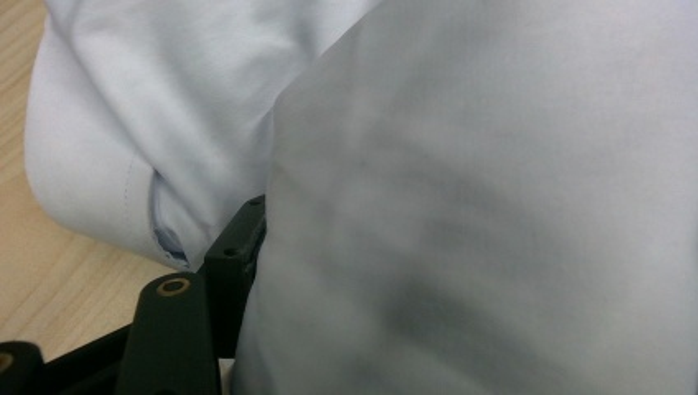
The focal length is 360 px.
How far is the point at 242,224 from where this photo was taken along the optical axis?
9.0 cm

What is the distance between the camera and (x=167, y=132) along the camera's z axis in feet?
0.33

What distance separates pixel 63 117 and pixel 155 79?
0.03 metres

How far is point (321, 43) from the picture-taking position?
0.11 meters

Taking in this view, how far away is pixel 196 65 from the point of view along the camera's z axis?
10.1 cm

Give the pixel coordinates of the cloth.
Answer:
[461, 206]

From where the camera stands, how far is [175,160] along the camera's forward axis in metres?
0.10

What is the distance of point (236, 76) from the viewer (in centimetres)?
10.2

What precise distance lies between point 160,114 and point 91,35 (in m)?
0.03

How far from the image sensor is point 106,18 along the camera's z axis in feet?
0.33

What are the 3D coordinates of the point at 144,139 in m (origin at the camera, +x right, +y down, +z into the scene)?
(-0.057, -0.016, 0.099)

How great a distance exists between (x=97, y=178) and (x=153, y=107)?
0.083 ft

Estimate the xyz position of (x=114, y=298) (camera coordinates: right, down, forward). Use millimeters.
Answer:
(-73, 32, 111)

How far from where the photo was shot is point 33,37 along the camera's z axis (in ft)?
0.44
